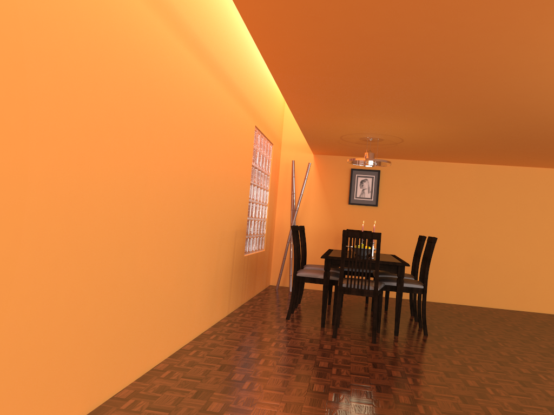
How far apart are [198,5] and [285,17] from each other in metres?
0.92

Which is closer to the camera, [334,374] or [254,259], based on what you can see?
[334,374]

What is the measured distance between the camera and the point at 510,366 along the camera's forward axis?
315 centimetres

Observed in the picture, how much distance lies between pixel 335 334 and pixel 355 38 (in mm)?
2152

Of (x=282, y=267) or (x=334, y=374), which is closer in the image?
(x=334, y=374)

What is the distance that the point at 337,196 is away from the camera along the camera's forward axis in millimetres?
6063

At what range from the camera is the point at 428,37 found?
2180 millimetres

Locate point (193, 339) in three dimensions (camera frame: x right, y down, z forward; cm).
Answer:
(-55, 87, 316)

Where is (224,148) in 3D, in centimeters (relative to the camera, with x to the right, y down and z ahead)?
(-39, -44, 355)

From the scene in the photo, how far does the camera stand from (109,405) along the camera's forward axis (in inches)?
78.9

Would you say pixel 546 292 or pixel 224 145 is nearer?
pixel 224 145

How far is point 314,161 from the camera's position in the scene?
6.13 metres

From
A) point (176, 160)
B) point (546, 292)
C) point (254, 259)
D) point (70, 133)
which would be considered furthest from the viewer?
point (546, 292)

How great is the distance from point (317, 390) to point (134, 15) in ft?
6.34

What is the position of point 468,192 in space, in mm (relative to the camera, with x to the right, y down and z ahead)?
(2321, -187, 5822)

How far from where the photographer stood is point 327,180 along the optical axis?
609cm

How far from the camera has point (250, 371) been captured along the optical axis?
2596 millimetres

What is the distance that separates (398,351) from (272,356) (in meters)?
0.94

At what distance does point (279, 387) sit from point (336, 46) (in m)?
1.72

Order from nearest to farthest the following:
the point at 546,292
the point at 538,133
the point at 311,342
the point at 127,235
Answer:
1. the point at 127,235
2. the point at 311,342
3. the point at 538,133
4. the point at 546,292

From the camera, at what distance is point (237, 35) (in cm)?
367

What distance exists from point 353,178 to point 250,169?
1965 mm

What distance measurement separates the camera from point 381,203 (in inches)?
235
